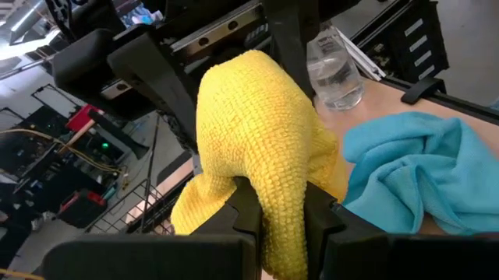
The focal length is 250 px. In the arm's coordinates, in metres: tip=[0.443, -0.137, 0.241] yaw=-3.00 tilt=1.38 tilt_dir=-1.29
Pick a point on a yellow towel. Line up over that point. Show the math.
Yellow towel: pixel (266, 141)
Where the gripper would land: (275, 186)
Gap right in the image ~ 0.014 m, ignoring height (the point only appears left of the landing spot because of the viewpoint)
Gap up in the image ~ -0.011 m, ignoring height (the point only appears above the landing spot because of the viewpoint)
Image right, in the arm's axes = (cos(yaw), sin(yaw)) = (cos(-3.00), sin(-3.00)) = (-0.990, -0.141)
Image up, in the arm's axes = (-sin(yaw), cos(yaw)) = (0.141, -0.990)
Move = gap right * image right + gap up * image up = 0.014 * (-0.990, -0.141) + (-0.011) * (0.141, -0.990) = (-0.015, 0.009) m
Target = tip + move = (0.443, -0.137) + (-0.015, 0.009) = (0.428, -0.128) m
Length of the move = sqrt((-0.015)**2 + 0.009**2) = 0.017 m
Lined up already (within 0.02 m)? 0.017 < 0.02, so yes
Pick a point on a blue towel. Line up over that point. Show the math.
Blue towel: pixel (426, 168)
Where the gripper would land: (275, 186)
Gap right in the image ~ 0.084 m
Gap up in the image ~ 0.127 m
Image right, in the arm's axes = (cos(yaw), sin(yaw)) = (cos(-3.00), sin(-3.00)) = (-0.990, -0.141)
Image up, in the arm's axes = (-sin(yaw), cos(yaw)) = (0.141, -0.990)
Move = gap right * image right + gap up * image up = 0.084 * (-0.990, -0.141) + 0.127 * (0.141, -0.990) = (-0.065, -0.138) m
Target = tip + move = (0.443, -0.137) + (-0.065, -0.138) = (0.378, -0.275) m
Length of the move = sqrt((-0.065)**2 + (-0.138)**2) = 0.153 m
Lined up already (within 0.02 m)? 0.153 >= 0.02, so no
